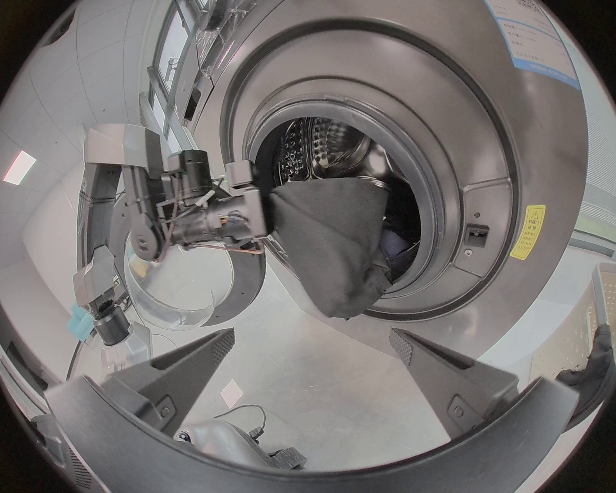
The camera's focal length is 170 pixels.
Verify: the spot at pixel column 416, row 128 has smaller depth from the camera than the spot at pixel column 270, row 156. Return a boolean.
=> True
which one is more distant the spot at pixel column 453, row 266 or the spot at pixel column 398, row 220
Reply in plain English.
=> Looking at the spot at pixel column 453, row 266 and the spot at pixel column 398, row 220, the one further back is the spot at pixel column 398, row 220.
distance camera the spot at pixel column 277, row 249
(in meters) Reply in plain English.
=> The spot at pixel column 277, row 249 appears at a camera distance of 0.433 m.
Checking: how far is the spot at pixel column 251, row 128 from my camera right now? (in meters) Reply in plain English.
=> The spot at pixel column 251, row 128 sits 0.202 m from the camera.
Quick one: depth of the spot at pixel column 395, row 373? (in meters) Reply in plain English.
=> The estimated depth of the spot at pixel column 395, row 373 from the camera is 0.374 m.
Tell me how far it is between the spot at pixel column 453, row 266 and the spot at pixel column 277, row 249. (in meters) Reply in plain English.
=> The vector from the spot at pixel column 453, row 266 to the spot at pixel column 277, row 249 has a length of 0.375 m.
Distance between the spot at pixel column 398, row 220 and the spot at pixel column 270, row 156 please
(in meters) Reply in plain English.
=> The 3D distance between the spot at pixel column 398, row 220 and the spot at pixel column 270, row 156 comes to 0.292 m.
